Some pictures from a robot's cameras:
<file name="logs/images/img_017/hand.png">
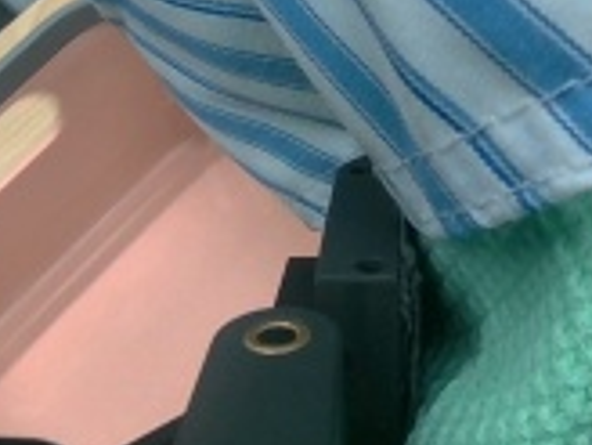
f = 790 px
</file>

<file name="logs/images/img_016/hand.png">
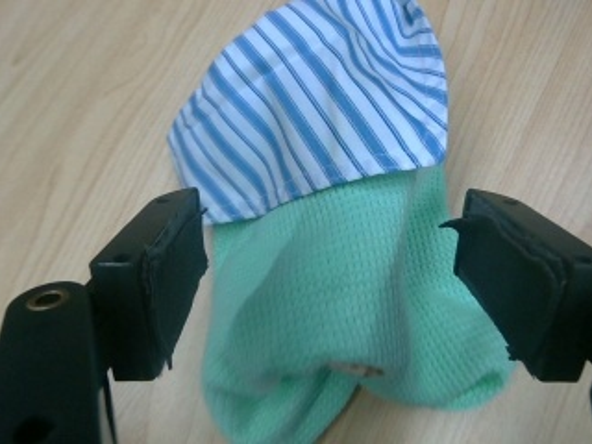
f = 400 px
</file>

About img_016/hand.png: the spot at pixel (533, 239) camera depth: 77 millimeters
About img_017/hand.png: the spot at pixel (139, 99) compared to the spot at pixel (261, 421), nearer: the spot at pixel (261, 421)
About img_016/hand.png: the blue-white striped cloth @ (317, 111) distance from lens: 156 millimeters
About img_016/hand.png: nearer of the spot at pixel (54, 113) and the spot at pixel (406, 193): the spot at pixel (406, 193)
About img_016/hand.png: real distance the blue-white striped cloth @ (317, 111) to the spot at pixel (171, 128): 80 millimeters
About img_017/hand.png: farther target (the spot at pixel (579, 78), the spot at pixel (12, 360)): the spot at pixel (12, 360)
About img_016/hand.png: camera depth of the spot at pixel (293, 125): 158 millimeters
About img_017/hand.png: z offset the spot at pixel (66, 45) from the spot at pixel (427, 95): 245 millimeters
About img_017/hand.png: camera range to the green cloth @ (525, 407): 75 millimeters
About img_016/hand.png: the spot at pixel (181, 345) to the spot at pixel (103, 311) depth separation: 97 millimeters
